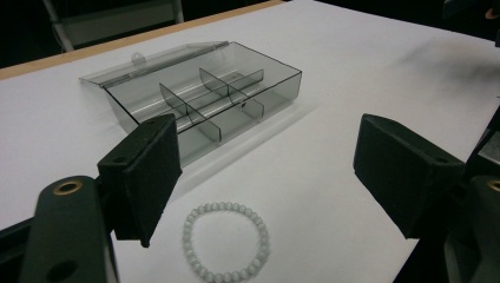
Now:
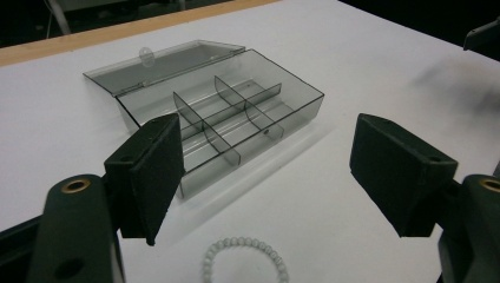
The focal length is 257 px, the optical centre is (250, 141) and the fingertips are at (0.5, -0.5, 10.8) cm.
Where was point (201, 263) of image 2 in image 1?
[182, 227]
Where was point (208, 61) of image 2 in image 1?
[191, 54]
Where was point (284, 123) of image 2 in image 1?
[264, 100]
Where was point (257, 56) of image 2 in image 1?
[239, 47]
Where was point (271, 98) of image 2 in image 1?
[255, 84]
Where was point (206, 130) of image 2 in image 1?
[191, 113]
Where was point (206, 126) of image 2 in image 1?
[191, 110]
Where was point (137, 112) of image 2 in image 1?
[128, 105]
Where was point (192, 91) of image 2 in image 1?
[181, 85]
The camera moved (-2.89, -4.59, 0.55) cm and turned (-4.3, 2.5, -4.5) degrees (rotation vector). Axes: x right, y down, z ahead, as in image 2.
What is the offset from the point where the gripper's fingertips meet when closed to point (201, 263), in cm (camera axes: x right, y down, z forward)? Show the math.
Match in image 1: (182, 227)
Lens distortion: small
With the camera's turn undone = (182, 227) rotated by (4.3, -2.5, 4.5) degrees = (166, 201)
Disparity in y = 201 - 263 = -62 px
Pixels from centre = 201 - 141 = 60 px
Depth = (focal length * move down - pixels from centre * move ahead) / disparity = (257 * (-4.59) - 60 * 0.55) / (-62) = (-1179.63 - 33) / (-62) = -1212.63 / (-62) = 19.6 cm
Right of the camera = (x - centre x) * depth / focal length = (201 - 250) * 19.6 / 257 = -3.7 cm
Down from the camera = (y - centre y) * depth / focal length = (263 - 141) * 19.6 / 257 = 9.3 cm
From the fingertips = (right, down, depth) - fingertips = (-3.7, 9.3, 19.6) - (0.5, -0.5, 10.8) = (-4.2, 9.8, 8.8) cm
Between the fingers? no
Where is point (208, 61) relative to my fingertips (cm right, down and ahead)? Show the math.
Match in image 1: (191, 54)
Lens distortion: small
With the camera's turn undone = (191, 54) rotated by (4.3, -2.5, 4.5) degrees = (185, 26)
Disparity in y = 26 - 61 = -35 px
Pixels from centre = 26 - 141 = -115 px
Depth = (focal length * move down - pixels from centre * move ahead) / disparity = (257 * (-4.59) - (-115) * 0.55) / (-35) = (-1179.63 - (-63.25)) / (-35) = -1116.38 / (-35) = 31.9 cm
Right of the camera = (x - centre x) * depth / focal length = (208 - 250) * 31.9 / 257 = -5.2 cm
Down from the camera = (y - centre y) * depth / focal length = (61 - 141) * 31.9 / 257 = -9.9 cm
From the fingertips = (right, down, depth) - fingertips = (-5.2, -9.9, 31.9) - (0.5, -0.5, 10.8) = (-5.7, -9.4, 21.1) cm
Between the fingers? no
